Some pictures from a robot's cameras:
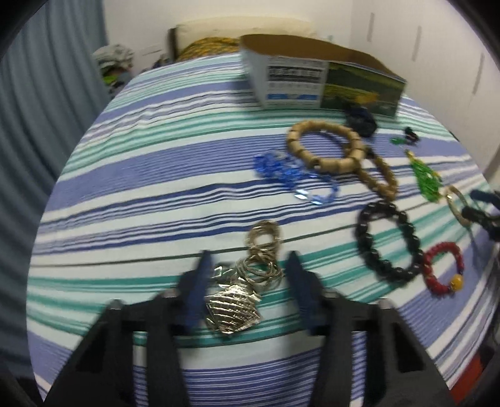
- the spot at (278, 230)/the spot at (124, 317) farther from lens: the spot at (278, 230)
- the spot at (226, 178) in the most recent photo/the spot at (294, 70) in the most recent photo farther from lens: the spot at (294, 70) in the most recent photo
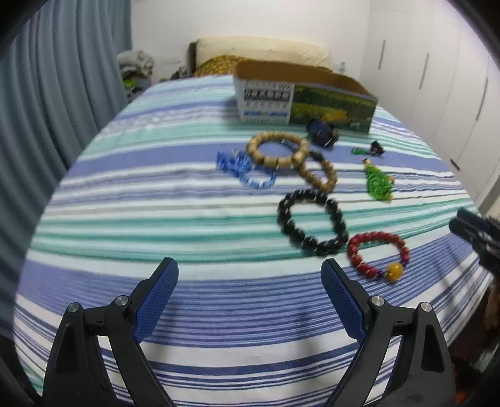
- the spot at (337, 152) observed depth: 10.7in
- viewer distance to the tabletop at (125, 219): 6.7in
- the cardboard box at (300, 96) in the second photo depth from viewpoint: 10.9in
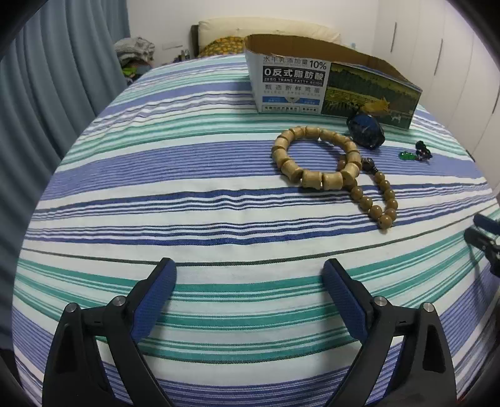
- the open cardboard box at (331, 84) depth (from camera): 7.4in
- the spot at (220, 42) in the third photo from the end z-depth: 56.2in
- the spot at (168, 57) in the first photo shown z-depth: 63.1in
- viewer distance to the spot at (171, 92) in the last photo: 11.5in
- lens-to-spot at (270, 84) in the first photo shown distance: 8.3in
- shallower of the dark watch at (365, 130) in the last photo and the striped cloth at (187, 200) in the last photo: the striped cloth
